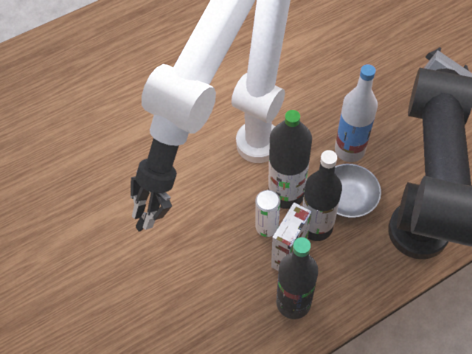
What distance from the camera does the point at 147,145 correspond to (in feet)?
5.20

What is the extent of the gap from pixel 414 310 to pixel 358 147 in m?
0.89

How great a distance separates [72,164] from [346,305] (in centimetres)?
74.3

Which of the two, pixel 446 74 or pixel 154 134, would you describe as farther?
pixel 446 74

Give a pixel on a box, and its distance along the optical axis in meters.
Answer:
[290,233], 1.275 meters

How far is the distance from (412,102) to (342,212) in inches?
12.50

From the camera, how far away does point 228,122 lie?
161.4 cm

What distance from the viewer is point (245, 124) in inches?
58.11

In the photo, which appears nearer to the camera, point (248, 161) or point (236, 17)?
point (236, 17)

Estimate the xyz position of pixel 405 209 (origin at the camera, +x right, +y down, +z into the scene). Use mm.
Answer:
(351, 67, 1308)

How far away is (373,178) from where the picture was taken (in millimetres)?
1483

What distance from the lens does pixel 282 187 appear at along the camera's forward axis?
4.594 feet

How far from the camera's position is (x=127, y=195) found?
1.51m

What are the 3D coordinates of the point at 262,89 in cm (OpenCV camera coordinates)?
(5.6, -18.7, 134.9)

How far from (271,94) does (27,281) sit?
684 mm

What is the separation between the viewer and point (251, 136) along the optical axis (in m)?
1.49

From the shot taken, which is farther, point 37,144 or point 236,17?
point 37,144

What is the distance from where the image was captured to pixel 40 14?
288.0cm
